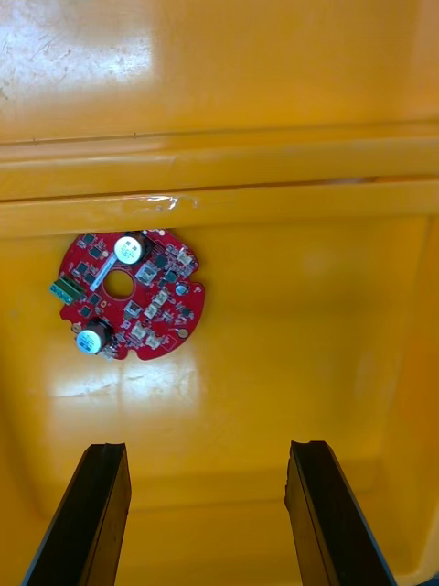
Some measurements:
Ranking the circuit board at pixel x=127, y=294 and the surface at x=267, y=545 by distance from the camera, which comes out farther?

The surface at x=267, y=545

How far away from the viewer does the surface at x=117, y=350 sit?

0.233 metres

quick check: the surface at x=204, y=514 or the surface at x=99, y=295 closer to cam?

The surface at x=99, y=295

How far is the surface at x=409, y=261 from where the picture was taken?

0.233 metres

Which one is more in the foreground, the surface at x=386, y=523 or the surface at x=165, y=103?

The surface at x=165, y=103

